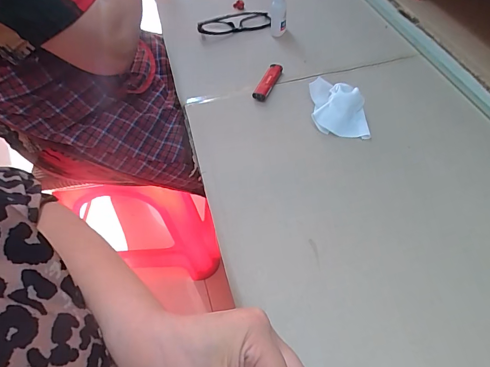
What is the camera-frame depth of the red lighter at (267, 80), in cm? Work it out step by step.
Edge pixels: (279, 64), (256, 100)
Physical size across the line of sight ~ 5.9 cm
Size in the image = sqrt((279 - 256)**2 + (100 - 64)**2) = 43 px
Focal length ~ 350 px
Depth = focal length * physical size / size in the image = 350 * 5.9 / 43 = 48.0 cm
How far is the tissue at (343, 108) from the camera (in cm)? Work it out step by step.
Edge pixels: (341, 82), (341, 137)
Physical size across the line of sight ~ 6.8 cm
Size in the image = 137 - 82 = 55 px
Depth = focal length * physical size / size in the image = 350 * 6.8 / 55 = 43.3 cm
